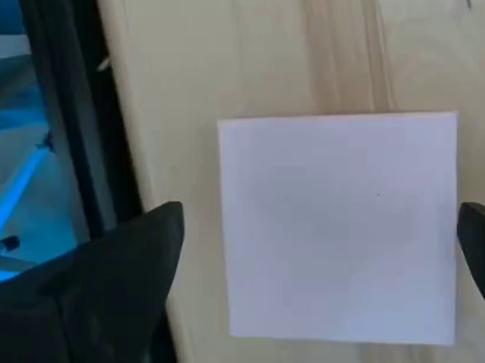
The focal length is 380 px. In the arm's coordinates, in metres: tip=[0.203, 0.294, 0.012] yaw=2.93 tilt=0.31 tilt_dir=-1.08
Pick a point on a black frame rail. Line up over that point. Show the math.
Black frame rail: at (75, 116)
Spot straight below the gripper: (333, 204)
Gap right in the image ≈ -0.090 m
Gap up in the image ≈ 0.028 m
Image right, in the arm's axes = (cos(yaw), sin(yaw)) = (cos(2.93), sin(2.93)) = (-0.978, 0.210)
Image up, in the arm's axes = (-sin(yaw), cos(yaw)) = (-0.210, -0.978)
Move = gap right · image right + gap up · image up = -0.090 · (-0.978, 0.210) + 0.028 · (-0.210, -0.978) = (0.082, -0.046) m
Target = tip + move = (0.203, 0.294) + (0.082, -0.046) = (0.285, 0.248) m
Length of the move = √(0.082² + (-0.046)²) = 0.094 m
Lined up before moving (within 0.02 m)? 0.094 ≥ 0.02, so no
